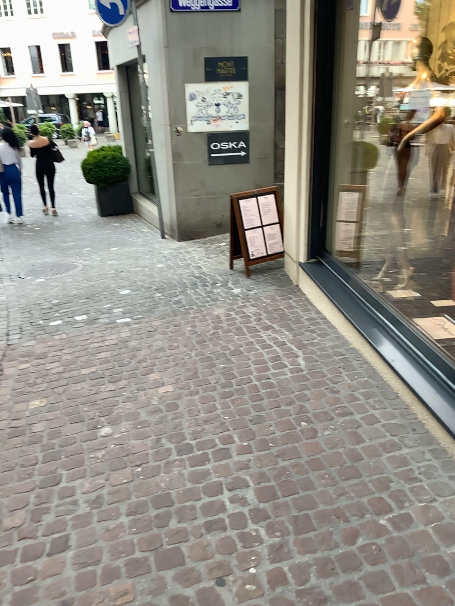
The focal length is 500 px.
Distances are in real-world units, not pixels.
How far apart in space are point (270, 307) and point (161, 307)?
1007 mm

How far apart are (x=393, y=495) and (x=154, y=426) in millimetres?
1277

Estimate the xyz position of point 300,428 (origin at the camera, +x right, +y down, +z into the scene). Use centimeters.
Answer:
(39, 69, 262)

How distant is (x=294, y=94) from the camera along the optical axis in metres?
4.23

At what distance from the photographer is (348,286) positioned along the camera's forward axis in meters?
3.85

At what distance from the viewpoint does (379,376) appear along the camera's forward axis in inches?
120

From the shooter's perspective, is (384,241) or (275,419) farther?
(384,241)

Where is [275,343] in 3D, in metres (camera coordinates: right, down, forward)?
(0.35, 0.34, 3.65)

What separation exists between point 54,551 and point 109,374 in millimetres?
1535

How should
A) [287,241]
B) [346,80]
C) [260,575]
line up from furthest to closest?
1. [287,241]
2. [346,80]
3. [260,575]

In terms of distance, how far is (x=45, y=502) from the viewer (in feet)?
7.35

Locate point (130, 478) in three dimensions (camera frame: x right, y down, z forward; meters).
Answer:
(-0.45, 0.85, 2.34)

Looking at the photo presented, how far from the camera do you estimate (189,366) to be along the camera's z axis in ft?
11.2

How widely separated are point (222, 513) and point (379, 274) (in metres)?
2.43

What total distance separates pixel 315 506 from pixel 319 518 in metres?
0.07

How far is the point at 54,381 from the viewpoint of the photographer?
3383 mm

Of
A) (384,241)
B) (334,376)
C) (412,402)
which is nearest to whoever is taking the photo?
(412,402)

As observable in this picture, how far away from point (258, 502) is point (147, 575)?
21.3 inches

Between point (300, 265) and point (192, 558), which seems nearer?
point (192, 558)

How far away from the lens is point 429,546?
6.02 feet

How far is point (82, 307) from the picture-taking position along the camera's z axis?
4.72 m

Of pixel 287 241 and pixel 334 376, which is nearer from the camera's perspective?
pixel 334 376

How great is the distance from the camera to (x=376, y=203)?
173 inches
